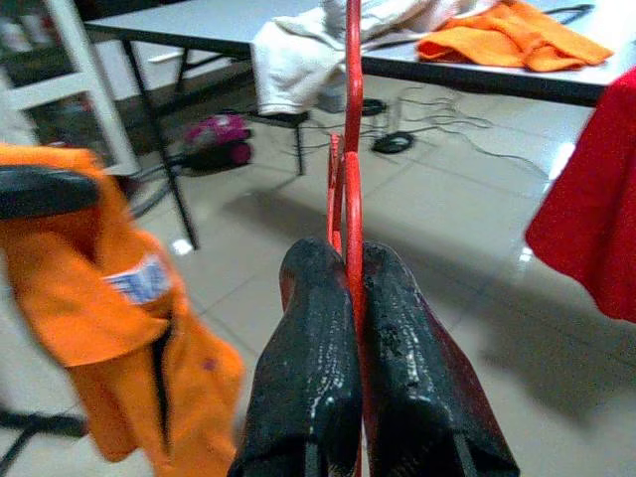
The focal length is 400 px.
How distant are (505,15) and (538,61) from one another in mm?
129

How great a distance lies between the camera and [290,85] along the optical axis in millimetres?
568

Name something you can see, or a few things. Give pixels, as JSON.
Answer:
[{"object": "red hanger", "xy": [352, 118]}]

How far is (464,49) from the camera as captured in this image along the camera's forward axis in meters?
0.44

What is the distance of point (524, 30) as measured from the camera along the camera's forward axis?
44.3cm

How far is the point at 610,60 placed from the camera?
413 millimetres

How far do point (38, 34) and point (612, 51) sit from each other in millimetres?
1566

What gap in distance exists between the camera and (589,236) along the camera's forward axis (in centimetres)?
43.4

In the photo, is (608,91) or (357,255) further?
(608,91)

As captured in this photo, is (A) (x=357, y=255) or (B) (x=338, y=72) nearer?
(A) (x=357, y=255)

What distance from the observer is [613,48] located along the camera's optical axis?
44.4cm

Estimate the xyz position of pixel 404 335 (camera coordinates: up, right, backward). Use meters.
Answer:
(-0.017, 0.014, -0.064)

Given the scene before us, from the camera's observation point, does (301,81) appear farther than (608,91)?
Yes

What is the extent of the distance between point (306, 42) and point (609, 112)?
0.37 m

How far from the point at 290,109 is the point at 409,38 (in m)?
0.19

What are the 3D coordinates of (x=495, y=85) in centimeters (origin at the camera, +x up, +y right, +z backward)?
(15.8, 19.5, -43.3)

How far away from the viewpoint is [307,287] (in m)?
0.07

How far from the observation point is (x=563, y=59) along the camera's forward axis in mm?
409
